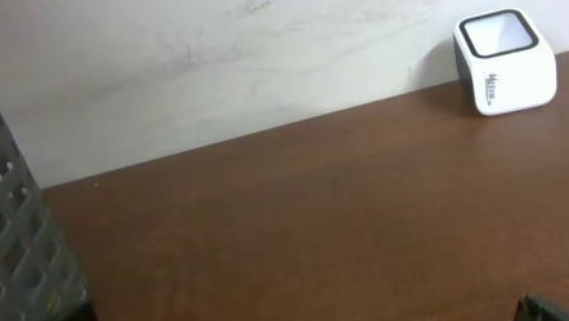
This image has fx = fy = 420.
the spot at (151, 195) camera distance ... 55.8 cm
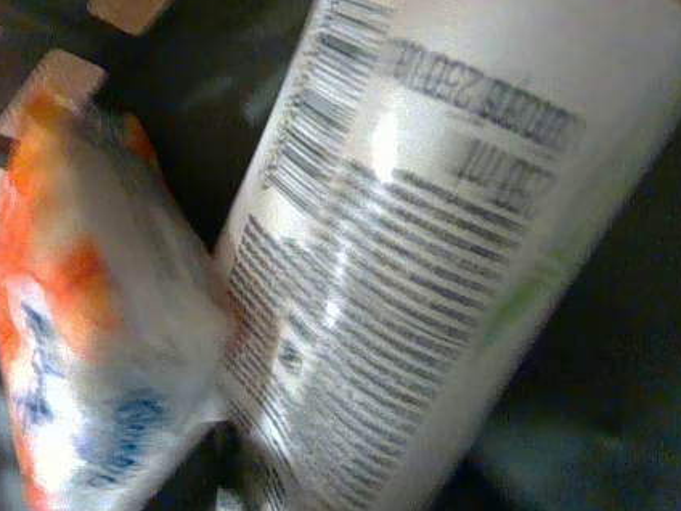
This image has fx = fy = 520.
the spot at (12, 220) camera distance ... 9.4 cm
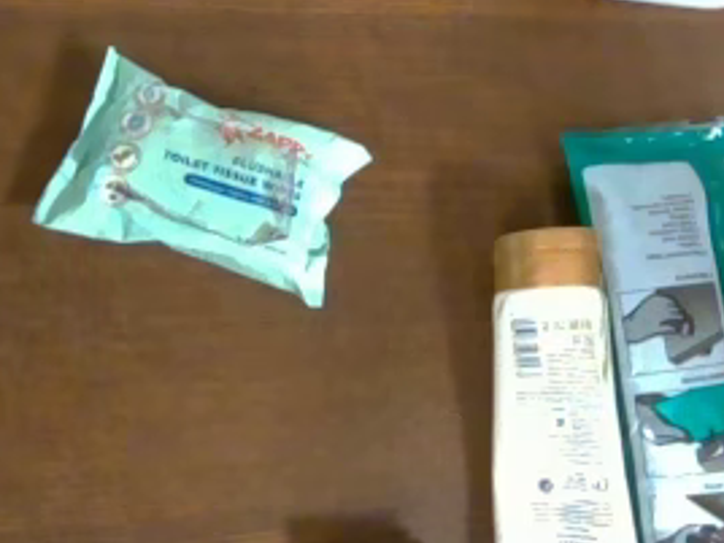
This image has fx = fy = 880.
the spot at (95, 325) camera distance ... 37.9 cm
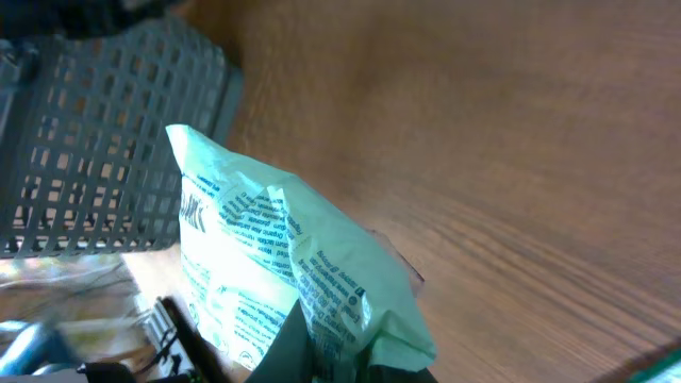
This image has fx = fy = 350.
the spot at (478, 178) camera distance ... 30.4 cm
